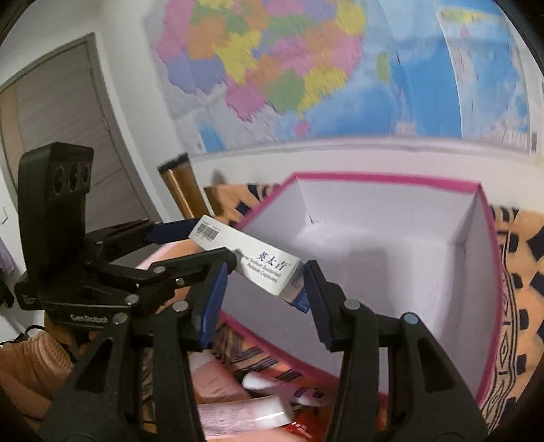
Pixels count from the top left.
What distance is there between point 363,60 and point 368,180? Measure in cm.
About 17.8 cm apart.
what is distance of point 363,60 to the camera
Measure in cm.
It's 21.0 cm away.
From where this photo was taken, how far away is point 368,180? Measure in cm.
The depth is 26.0 cm.
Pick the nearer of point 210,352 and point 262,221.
Point 210,352 is closest.
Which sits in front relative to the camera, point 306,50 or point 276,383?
Going with point 276,383.
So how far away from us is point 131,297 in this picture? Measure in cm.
Somewhere near 8.1 cm.
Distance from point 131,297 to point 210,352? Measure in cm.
17.9 cm
